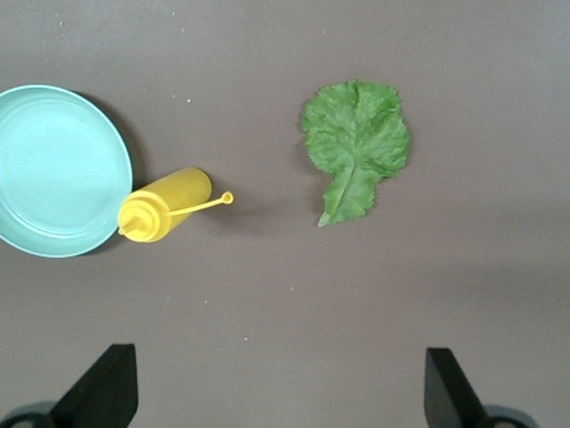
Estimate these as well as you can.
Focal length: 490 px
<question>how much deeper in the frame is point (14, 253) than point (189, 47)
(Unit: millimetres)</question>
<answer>90</answer>
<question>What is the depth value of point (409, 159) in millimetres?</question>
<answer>543</answer>
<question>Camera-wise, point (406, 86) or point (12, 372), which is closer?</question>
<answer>point (406, 86)</answer>
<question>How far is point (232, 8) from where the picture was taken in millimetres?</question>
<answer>524</answer>
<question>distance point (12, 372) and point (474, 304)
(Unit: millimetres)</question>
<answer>593</answer>
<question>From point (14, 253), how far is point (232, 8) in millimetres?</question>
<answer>401</answer>
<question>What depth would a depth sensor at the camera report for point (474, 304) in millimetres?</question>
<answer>576</answer>
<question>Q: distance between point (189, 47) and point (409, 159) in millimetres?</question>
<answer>274</answer>
